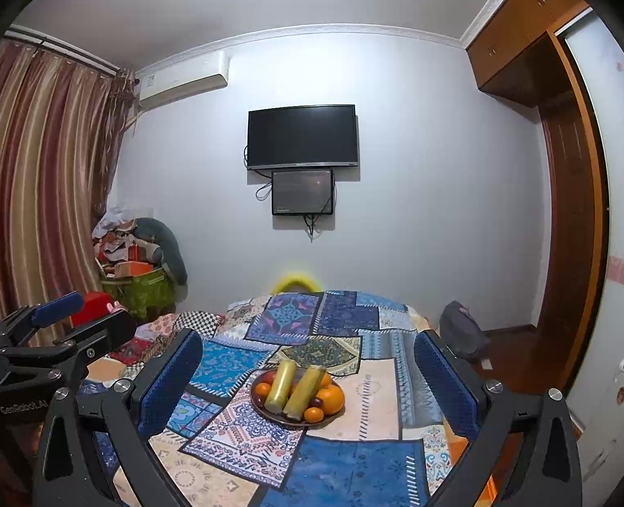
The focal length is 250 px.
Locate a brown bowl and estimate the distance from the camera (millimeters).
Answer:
(292,423), 372 millimeters

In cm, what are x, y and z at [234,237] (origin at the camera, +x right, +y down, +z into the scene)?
(-54.0, -11.7, 172.0)

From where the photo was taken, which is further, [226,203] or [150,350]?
[226,203]

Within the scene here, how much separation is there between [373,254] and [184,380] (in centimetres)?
162.9

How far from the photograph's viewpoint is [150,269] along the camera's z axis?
1535 millimetres

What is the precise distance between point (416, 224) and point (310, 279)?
813 mm

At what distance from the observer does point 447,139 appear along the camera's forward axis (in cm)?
148.2

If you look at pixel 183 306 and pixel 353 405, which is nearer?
pixel 353 405

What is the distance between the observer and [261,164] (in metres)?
1.564

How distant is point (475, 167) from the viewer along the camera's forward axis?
1486 millimetres

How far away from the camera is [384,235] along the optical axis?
1.624 meters

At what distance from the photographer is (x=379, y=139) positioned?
1536 mm

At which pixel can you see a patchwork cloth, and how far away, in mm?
(355, 462), 290 mm

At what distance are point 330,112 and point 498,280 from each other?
174.0cm

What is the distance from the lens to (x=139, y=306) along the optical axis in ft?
4.491

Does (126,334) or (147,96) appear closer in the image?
(126,334)

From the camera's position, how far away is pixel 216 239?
1734mm

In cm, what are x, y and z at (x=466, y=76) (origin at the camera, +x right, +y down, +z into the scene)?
(123.7, -142.5, 137.4)

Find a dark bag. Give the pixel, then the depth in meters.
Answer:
(462, 329), 1.425 meters

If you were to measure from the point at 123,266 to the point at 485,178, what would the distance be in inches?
101.95
